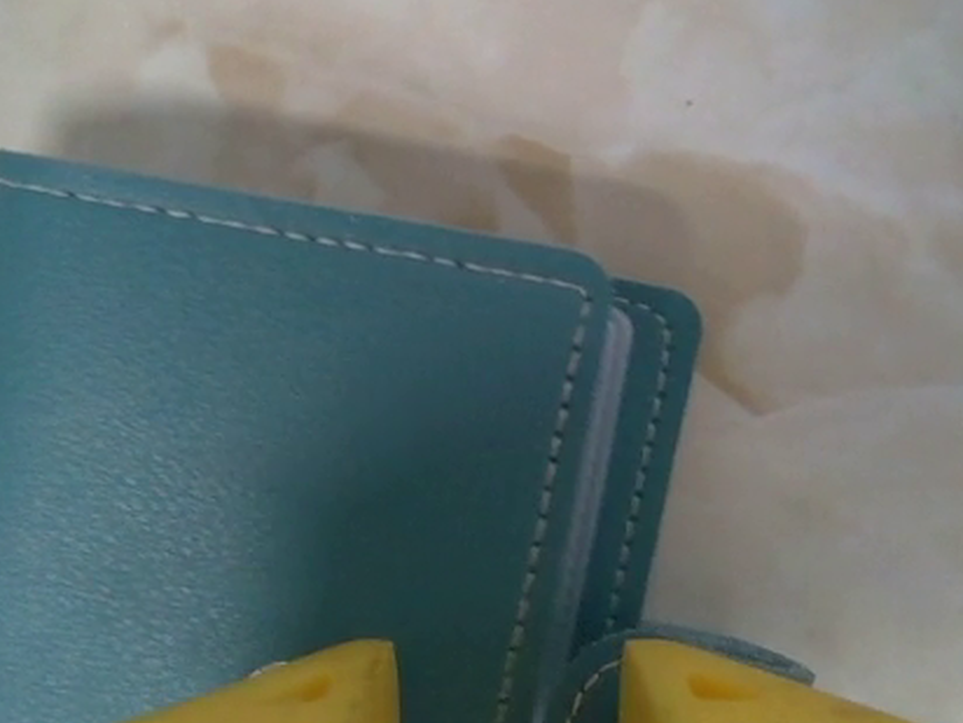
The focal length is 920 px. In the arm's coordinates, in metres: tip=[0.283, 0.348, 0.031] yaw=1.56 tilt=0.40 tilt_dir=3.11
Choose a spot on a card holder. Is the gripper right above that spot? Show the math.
Card holder: pixel (253, 431)
Going straight down, the gripper lands at: (511, 679)
Error right in the image ≈ -0.026 m
Error up in the image ≈ 0.026 m
Image right, in the arm's axes = (cos(yaw), sin(yaw)) = (cos(1.56), sin(1.56)) = (0.011, 1.000)
Image up, in the arm's axes = (-sin(yaw), cos(yaw)) = (-1.000, 0.011)
Move = error right * image right + error up * image up = -0.026 * (0.011, 1.000) + 0.026 * (-1.000, 0.011) = (-0.026, -0.026) m
Target = tip + move = (0.283, 0.348) + (-0.026, -0.026) = (0.257, 0.322) m
Distance to move = sqrt((-0.026)^2 + (-0.026)^2) = 0.037 m
Lined up (within 0.02 m)? 0.037 >= 0.02, so no
